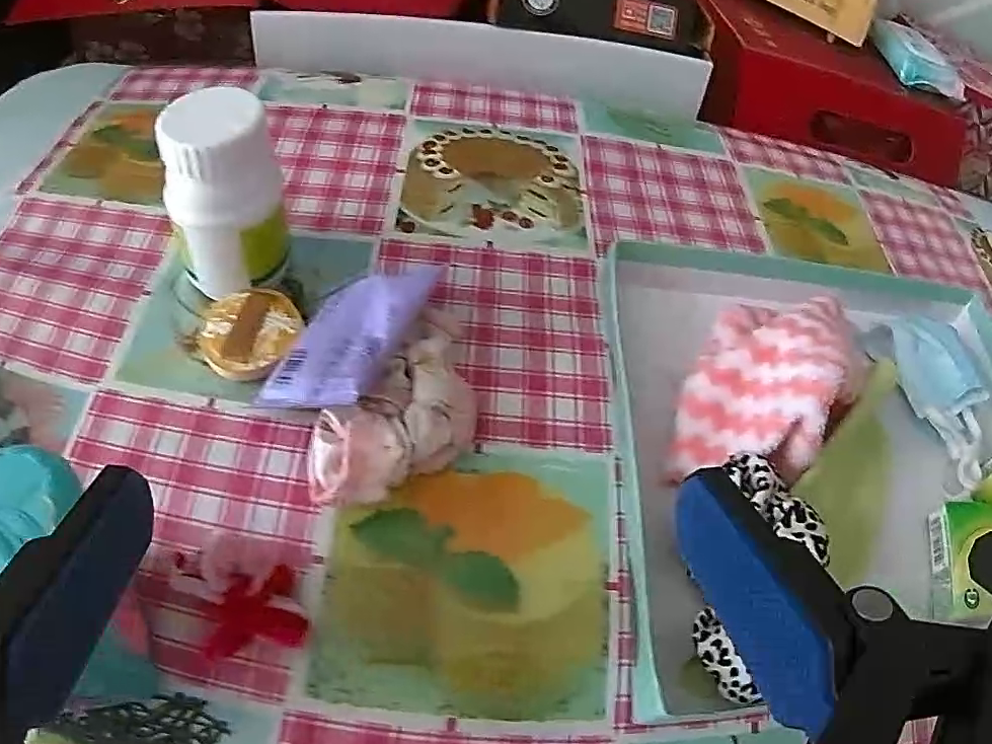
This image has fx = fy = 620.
The width across the white pill bottle located at (x=223, y=180) works out to 56 millimetres.
Between the tray located at (x=663, y=295) and the white pill bottle located at (x=223, y=180), the one that lies farther from the camera is the tray.
